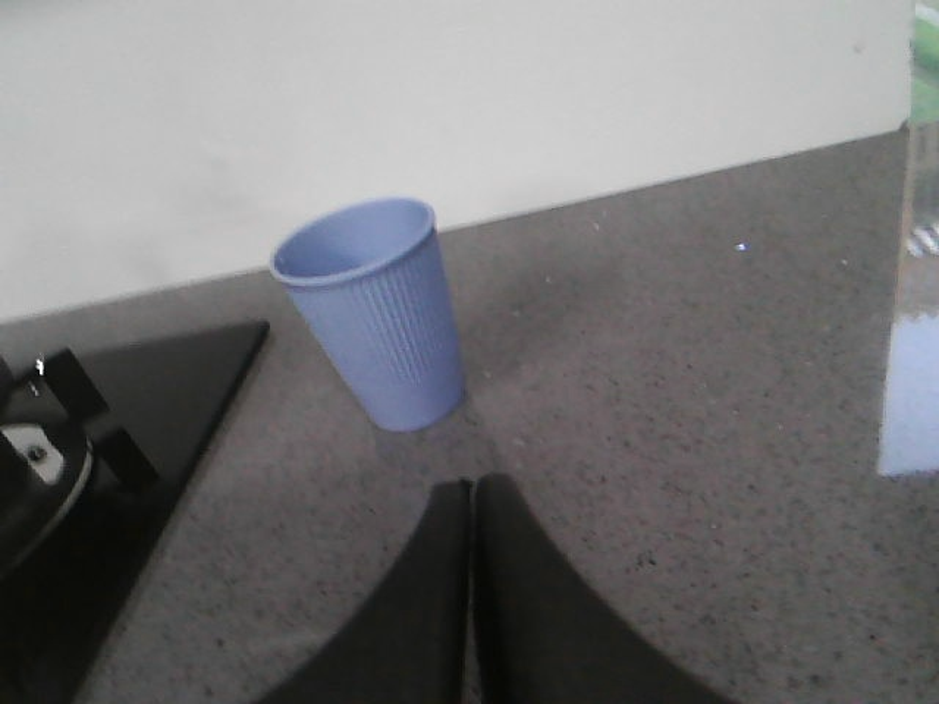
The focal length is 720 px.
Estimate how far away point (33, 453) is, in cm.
42.8
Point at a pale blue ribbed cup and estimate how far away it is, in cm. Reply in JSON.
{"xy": [363, 275], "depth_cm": 31.0}
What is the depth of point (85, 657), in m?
0.306
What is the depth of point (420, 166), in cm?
55.5
